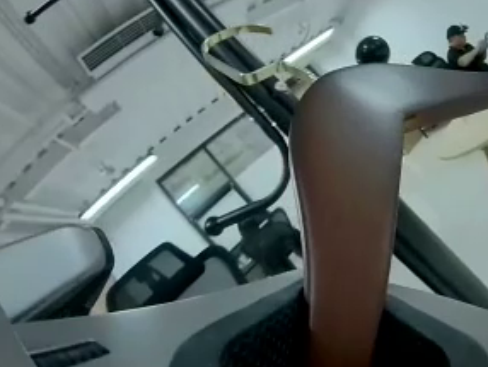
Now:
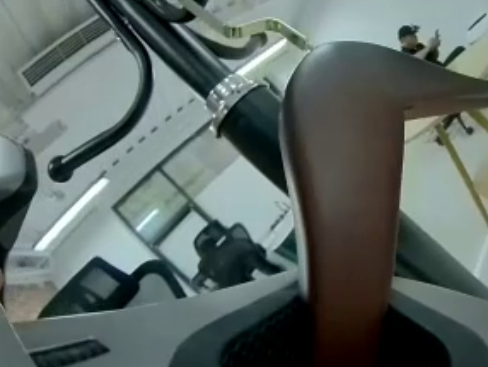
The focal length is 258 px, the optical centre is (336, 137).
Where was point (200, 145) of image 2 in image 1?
[243, 127]
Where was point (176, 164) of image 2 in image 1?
[219, 144]
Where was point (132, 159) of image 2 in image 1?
[178, 137]
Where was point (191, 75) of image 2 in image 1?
moved
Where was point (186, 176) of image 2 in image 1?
[227, 155]
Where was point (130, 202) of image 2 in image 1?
[173, 176]
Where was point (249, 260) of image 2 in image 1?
[288, 243]
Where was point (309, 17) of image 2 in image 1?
[358, 9]
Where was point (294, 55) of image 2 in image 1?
[338, 45]
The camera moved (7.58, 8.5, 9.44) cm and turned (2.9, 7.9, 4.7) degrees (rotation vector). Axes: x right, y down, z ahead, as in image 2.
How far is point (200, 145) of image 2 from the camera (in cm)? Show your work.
Match in image 1: (243, 127)
Lens distortion: too large to triangulate
Depth ≈ 495.2 cm
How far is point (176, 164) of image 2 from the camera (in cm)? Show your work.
Match in image 1: (219, 144)
Lens distortion: too large to triangulate
Depth ≈ 458.8 cm
